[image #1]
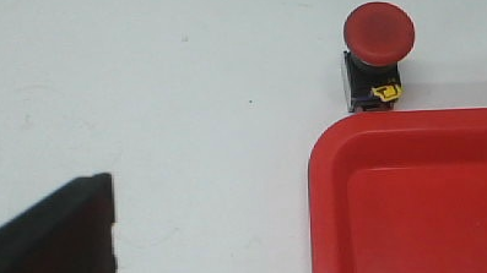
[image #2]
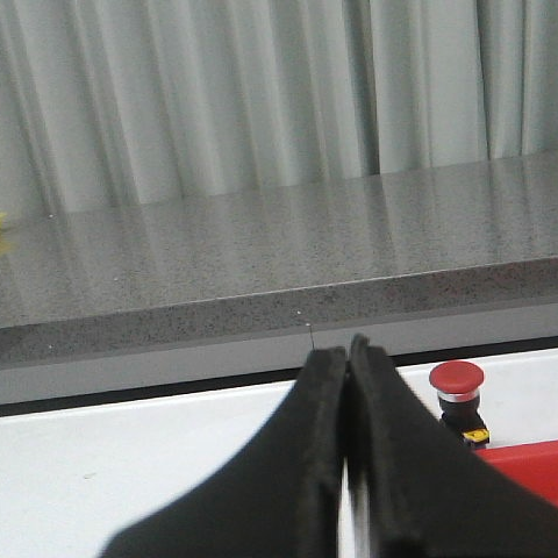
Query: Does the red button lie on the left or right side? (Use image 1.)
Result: right
